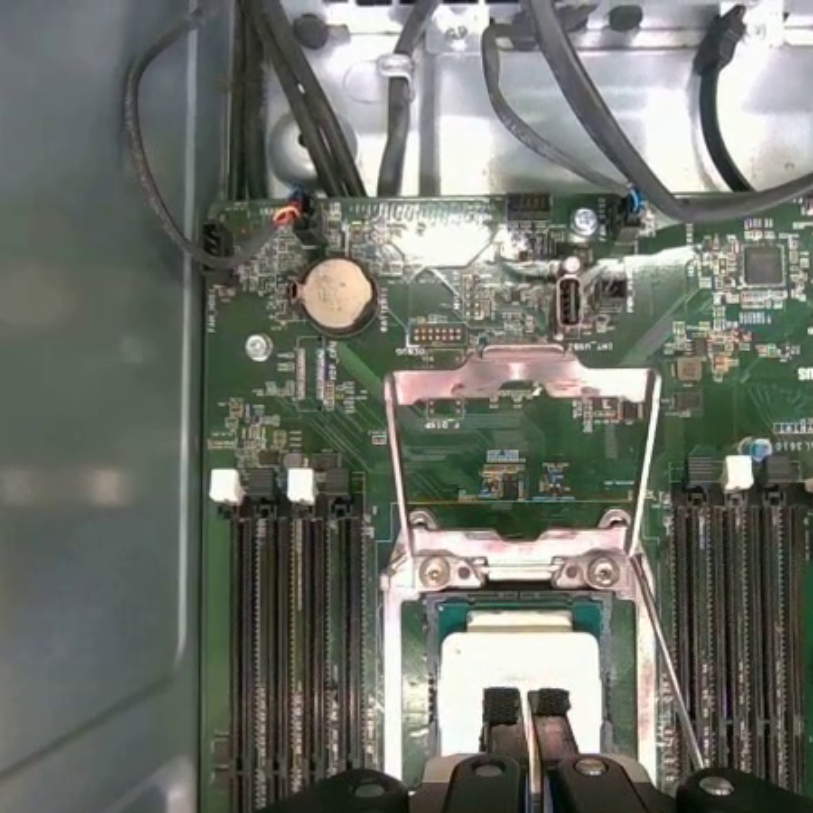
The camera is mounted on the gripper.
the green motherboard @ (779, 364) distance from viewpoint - 205 mm
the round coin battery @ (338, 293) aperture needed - 23 mm
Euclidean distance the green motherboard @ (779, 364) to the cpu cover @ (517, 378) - 76 mm
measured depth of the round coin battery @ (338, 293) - 202 mm
